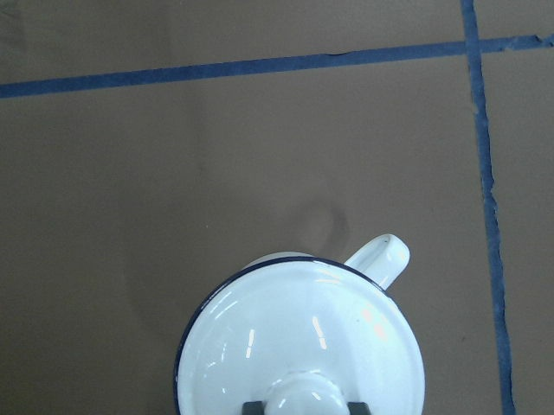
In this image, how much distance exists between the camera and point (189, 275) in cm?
27.5

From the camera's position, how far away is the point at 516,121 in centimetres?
28.1

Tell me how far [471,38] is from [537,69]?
0.05 metres

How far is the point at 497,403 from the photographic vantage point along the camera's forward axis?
10.96 inches

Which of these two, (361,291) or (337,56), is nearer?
(361,291)

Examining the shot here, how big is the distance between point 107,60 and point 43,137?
6.8 cm

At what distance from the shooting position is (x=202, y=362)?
168 mm

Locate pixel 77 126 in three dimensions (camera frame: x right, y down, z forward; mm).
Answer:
(-136, -57, 274)

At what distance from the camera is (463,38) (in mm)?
281

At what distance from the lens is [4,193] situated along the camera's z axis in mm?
272

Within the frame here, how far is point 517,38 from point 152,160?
268 millimetres

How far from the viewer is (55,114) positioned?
0.27 meters

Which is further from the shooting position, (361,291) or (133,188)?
(133,188)

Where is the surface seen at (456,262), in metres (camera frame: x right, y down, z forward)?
(0.124, 0.036, 0.279)

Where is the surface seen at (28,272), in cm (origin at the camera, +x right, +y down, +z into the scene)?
(-16.8, 4.3, 27.2)

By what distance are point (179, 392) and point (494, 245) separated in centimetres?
22.7

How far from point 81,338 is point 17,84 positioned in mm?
179

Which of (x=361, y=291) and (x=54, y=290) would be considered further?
(x=54, y=290)

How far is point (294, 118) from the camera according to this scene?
278 millimetres

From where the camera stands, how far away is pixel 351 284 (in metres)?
0.17

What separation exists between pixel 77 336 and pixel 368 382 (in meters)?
0.20
